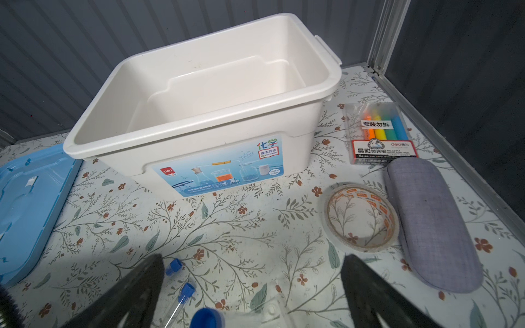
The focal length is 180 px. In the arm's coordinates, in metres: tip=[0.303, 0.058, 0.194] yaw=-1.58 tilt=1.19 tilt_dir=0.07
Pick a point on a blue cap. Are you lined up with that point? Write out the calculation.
Blue cap: at (206, 317)
Going straight down, the gripper lands at: (277, 302)
Error right in the image ≈ -0.029 m
Error up in the image ≈ -0.019 m
Image right, in the arm's axes = (cos(yaw), sin(yaw)) = (cos(-1.58), sin(-1.58)) = (-0.009, -1.000)
Image up, in the arm's axes = (-sin(yaw), cos(yaw)) = (1.000, -0.009)
Move = error right * image right + error up * image up = -0.029 * (-0.009, -1.000) + (-0.019) * (1.000, -0.009) = (-0.019, 0.029) m
Goal = tip + move = (0.303, 0.058) + (-0.019, 0.029) = (0.284, 0.087) m
Length of the move = sqrt((-0.019)^2 + 0.029^2) = 0.035 m
Lined up (within 0.02 m)? 0.035 >= 0.02, so no
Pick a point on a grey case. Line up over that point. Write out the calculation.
Grey case: at (434, 237)
Going straight down, the gripper lands at: (277, 302)
Error right in the image ≈ 0.186 m
Error up in the image ≈ 0.048 m
Image right, in the arm's axes = (cos(yaw), sin(yaw)) = (cos(-1.58), sin(-1.58)) = (-0.009, -1.000)
Image up, in the arm's axes = (-sin(yaw), cos(yaw)) = (1.000, -0.009)
Move = error right * image right + error up * image up = 0.186 * (-0.009, -1.000) + 0.048 * (1.000, -0.009) = (0.046, -0.186) m
Goal = tip + move = (0.303, 0.058) + (0.046, -0.186) = (0.349, -0.128) m
Length of the move = sqrt(0.046^2 + (-0.186)^2) = 0.192 m
Lined up to begin with (within 0.02 m)? 0.192 >= 0.02, so no
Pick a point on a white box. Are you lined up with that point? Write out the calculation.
White box: at (197, 100)
Going straight down, the gripper lands at: (277, 302)
Error right in the image ≈ -0.137 m
Error up in the image ≈ 0.335 m
Image right, in the arm's axes = (cos(yaw), sin(yaw)) = (cos(-1.58), sin(-1.58)) = (-0.009, -1.000)
Image up, in the arm's axes = (-sin(yaw), cos(yaw)) = (1.000, -0.009)
Move = error right * image right + error up * image up = -0.137 * (-0.009, -1.000) + 0.335 * (1.000, -0.009) = (0.336, 0.134) m
Goal = tip + move = (0.303, 0.058) + (0.336, 0.134) = (0.639, 0.192) m
Length of the move = sqrt(0.336^2 + 0.134^2) = 0.362 m
Lined up (within 0.02 m)? 0.362 >= 0.02, so no
